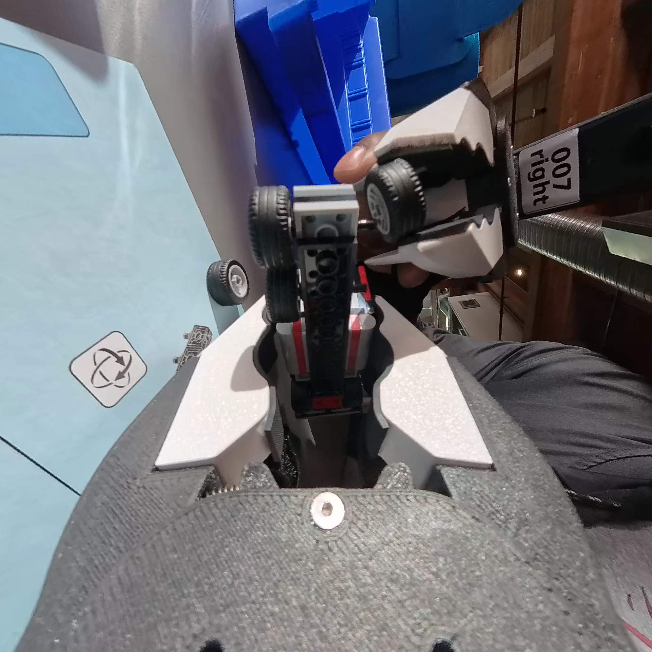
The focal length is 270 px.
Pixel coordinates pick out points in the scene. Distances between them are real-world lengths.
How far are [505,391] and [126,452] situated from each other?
1.271 ft

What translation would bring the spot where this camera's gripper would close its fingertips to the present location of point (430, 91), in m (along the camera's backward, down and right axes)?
(-0.317, -0.385, 0.179)

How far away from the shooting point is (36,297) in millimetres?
61

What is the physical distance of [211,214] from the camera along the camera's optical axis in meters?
0.129

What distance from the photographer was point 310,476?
0.711ft

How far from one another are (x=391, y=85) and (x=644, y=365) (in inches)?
159.87

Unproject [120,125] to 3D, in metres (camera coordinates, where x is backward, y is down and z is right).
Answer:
(-0.087, -0.064, -0.066)

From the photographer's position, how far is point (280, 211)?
68 millimetres

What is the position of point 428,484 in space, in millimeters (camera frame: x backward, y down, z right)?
(-65, 38, 25)

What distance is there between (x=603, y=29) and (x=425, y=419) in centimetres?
436.1

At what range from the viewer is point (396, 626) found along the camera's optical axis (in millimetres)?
38

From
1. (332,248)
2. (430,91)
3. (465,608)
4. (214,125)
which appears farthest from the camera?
(430,91)

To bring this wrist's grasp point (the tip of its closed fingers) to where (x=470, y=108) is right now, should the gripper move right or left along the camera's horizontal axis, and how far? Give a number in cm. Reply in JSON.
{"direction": "right", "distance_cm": 5.4}

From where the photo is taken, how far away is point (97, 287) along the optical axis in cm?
7.4

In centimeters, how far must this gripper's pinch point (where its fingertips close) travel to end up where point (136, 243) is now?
9.0

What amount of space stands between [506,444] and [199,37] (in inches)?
8.50

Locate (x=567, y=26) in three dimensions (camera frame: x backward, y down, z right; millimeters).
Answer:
(-2526, -2767, 2231)

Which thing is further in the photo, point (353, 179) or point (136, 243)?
point (353, 179)

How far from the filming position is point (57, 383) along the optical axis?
0.205 ft

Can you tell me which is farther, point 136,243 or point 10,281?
point 136,243

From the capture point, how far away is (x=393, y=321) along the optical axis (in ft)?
0.359

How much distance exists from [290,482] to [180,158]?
0.493 ft

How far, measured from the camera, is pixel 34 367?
0.059 meters

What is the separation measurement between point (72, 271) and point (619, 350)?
4608mm

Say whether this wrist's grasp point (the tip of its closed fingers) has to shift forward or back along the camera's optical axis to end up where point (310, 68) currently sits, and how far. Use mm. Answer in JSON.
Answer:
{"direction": "forward", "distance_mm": 37}

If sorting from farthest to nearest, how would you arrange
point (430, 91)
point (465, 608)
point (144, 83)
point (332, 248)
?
point (430, 91), point (144, 83), point (332, 248), point (465, 608)

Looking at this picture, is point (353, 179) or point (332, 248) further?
point (353, 179)
